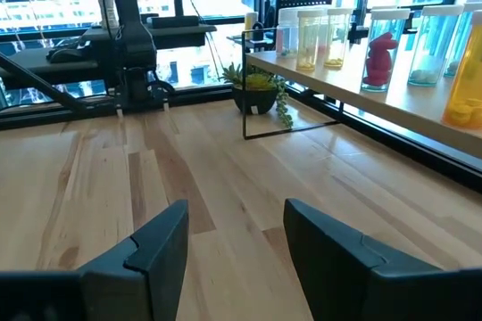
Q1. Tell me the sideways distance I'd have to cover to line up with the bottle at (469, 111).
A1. right by 13.9 centimeters

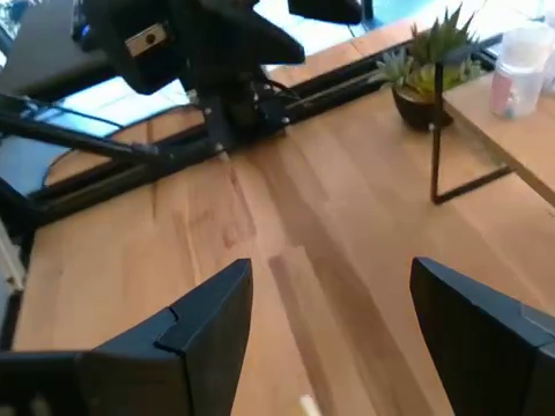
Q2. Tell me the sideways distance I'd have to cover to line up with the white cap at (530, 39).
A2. right by 14.5 centimeters

